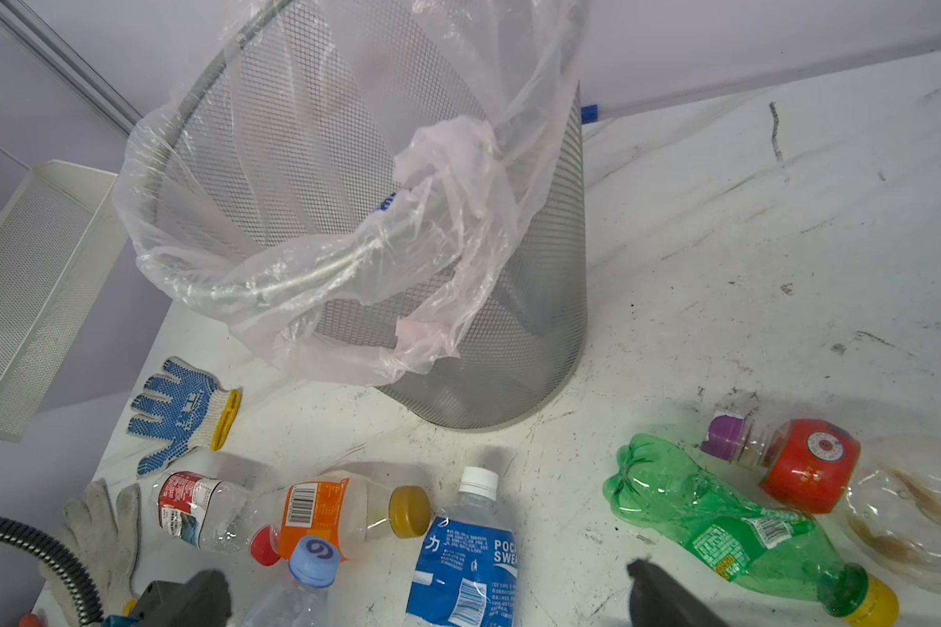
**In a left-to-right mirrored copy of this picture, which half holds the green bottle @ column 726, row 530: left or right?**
Left.

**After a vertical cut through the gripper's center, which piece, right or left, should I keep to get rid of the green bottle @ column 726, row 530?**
Left.

